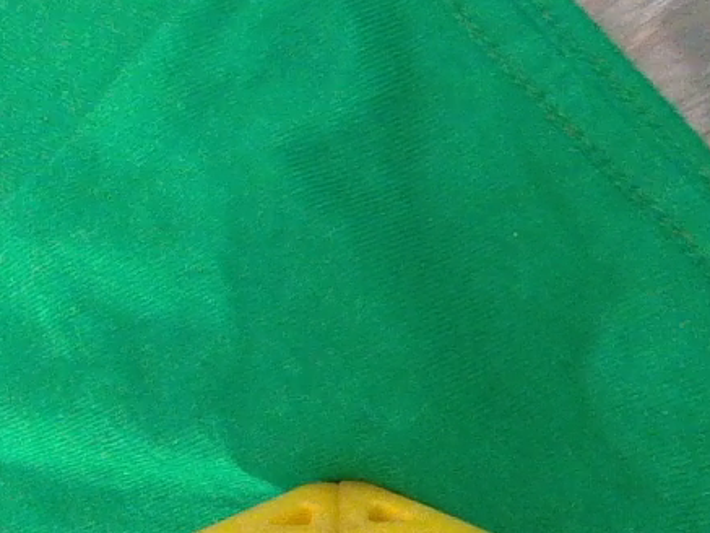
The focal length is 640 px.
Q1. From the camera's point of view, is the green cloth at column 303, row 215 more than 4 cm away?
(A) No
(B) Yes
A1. (B)

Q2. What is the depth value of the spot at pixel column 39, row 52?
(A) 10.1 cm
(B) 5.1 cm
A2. (A)

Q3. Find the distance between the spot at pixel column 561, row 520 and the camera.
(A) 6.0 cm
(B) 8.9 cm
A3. (B)

